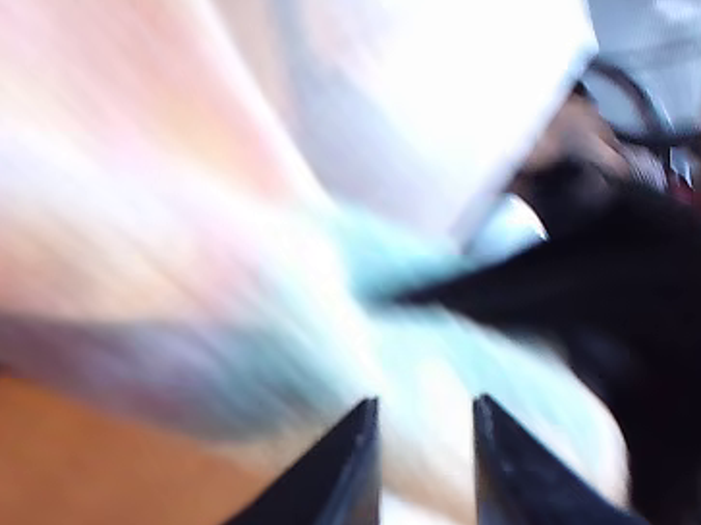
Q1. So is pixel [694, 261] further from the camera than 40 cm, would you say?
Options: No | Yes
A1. No

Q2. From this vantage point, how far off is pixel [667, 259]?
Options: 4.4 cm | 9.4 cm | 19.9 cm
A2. 19.9 cm

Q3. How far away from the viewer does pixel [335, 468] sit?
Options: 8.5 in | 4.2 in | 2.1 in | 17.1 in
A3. 4.2 in

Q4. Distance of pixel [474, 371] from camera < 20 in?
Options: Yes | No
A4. Yes

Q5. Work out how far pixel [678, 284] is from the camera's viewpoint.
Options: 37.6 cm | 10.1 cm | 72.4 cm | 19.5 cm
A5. 19.5 cm

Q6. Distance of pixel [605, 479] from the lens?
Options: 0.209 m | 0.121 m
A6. 0.209 m

